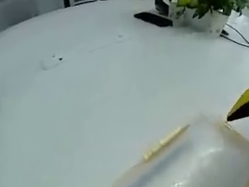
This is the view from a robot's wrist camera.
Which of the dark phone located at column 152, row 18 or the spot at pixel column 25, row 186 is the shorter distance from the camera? The spot at pixel column 25, row 186.
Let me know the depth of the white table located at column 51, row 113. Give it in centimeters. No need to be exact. 31 cm.
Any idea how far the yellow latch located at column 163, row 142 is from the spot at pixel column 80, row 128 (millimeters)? Close to 137 mm.
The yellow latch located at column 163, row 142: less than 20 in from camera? yes
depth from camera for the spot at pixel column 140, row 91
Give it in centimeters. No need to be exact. Depth: 36 cm.
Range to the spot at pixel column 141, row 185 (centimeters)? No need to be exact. Close to 21 cm.
